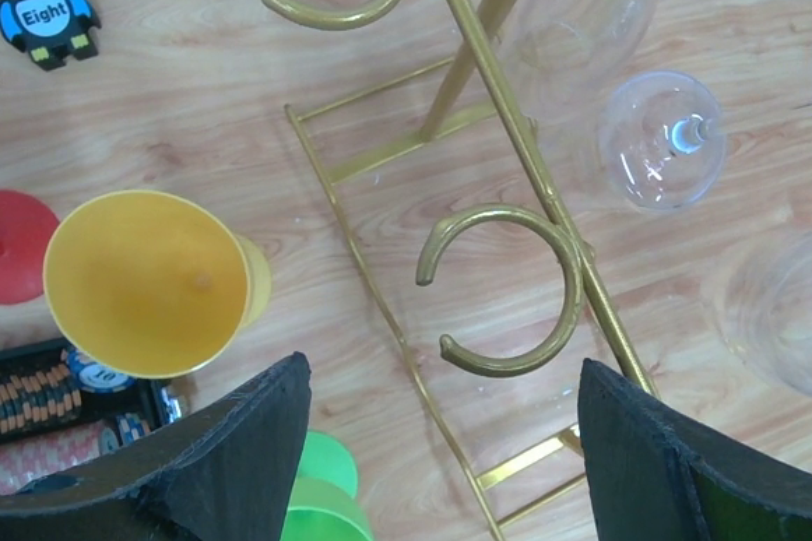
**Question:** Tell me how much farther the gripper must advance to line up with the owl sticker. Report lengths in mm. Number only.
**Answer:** 297

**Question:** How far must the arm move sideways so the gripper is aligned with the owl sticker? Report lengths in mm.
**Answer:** left: 253

